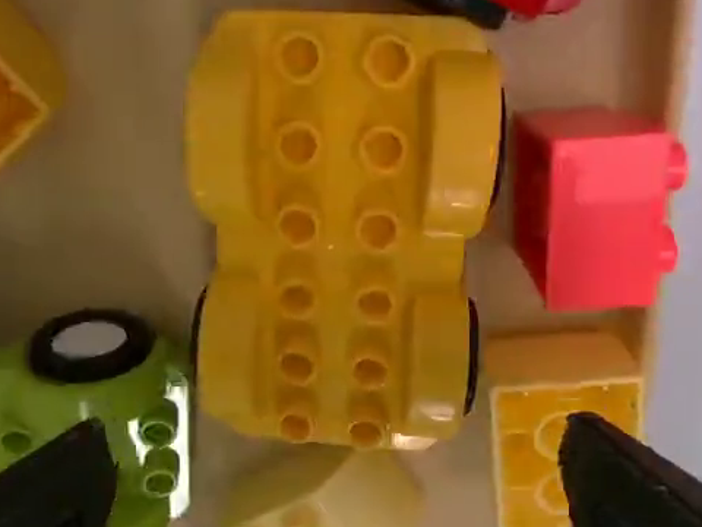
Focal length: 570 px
By how much does the camera's distance to the smaller yellow block near (522, 448) exceed its distance to the spot at pixel (411, 85)? Reply in plain English.
Roughly 36 millimeters.

Check whether the spot at pixel (636, 393) lies at a greater depth than the red block near (600, 210).
yes

What is the distance between the camera and the spot at pixel (569, 204)? Reply in plain English.
Close to 100 millimeters.

How far from the camera would you say the spot at pixel (325, 334) is? Reply in plain English.
Its depth is about 117 millimeters.

Where along the depth axis is the spot at pixel (350, 160), counting from the camera? Reply in plain English.
Approximately 105 millimeters.

